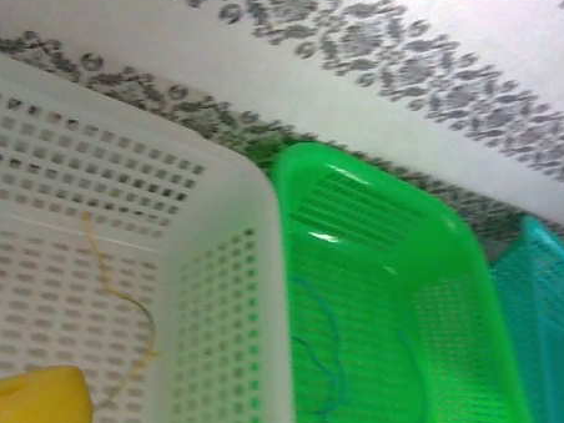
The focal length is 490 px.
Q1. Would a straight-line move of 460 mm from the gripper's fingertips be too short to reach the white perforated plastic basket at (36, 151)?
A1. No

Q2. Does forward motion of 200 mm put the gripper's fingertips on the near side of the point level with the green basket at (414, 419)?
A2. Yes

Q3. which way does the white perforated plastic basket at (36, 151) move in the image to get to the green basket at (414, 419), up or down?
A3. Down

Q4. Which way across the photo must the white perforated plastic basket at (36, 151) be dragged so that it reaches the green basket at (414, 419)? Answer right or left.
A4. Right

